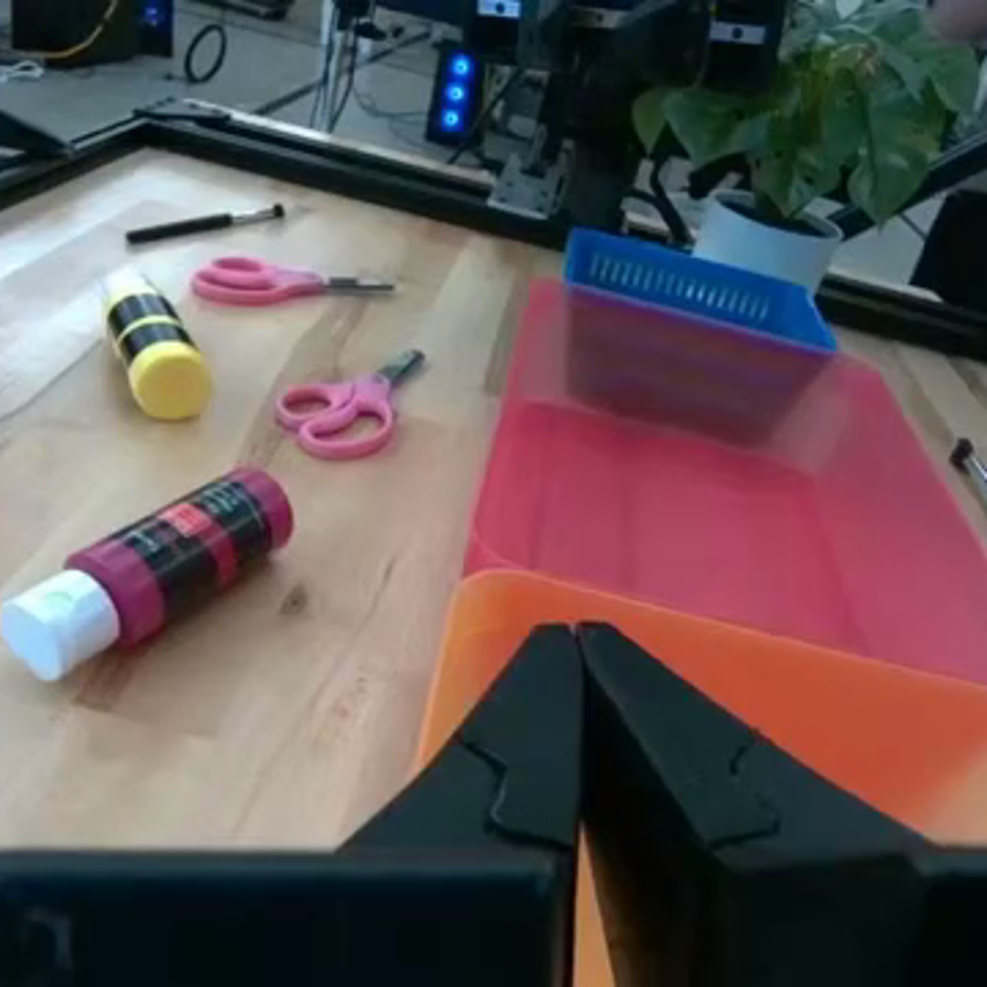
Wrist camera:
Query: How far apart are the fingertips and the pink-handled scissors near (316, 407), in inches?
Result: 14 inches.
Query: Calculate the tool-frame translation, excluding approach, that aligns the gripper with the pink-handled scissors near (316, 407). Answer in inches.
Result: Left: 4 inches, then down: 2 inches.
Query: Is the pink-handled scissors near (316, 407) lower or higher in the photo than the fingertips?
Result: Higher.
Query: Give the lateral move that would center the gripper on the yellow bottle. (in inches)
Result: Left: 6 inches.
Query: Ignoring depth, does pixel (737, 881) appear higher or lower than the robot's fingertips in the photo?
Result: Lower.
